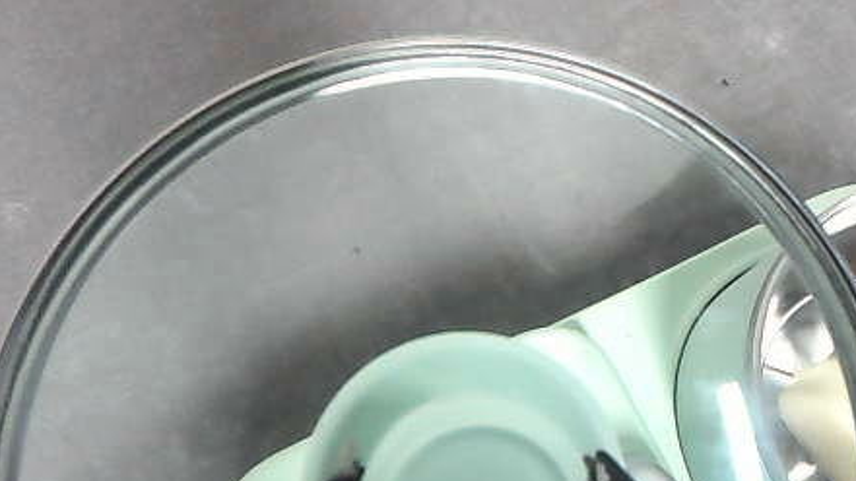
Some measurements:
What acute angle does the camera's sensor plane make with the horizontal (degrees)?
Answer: 18 deg.
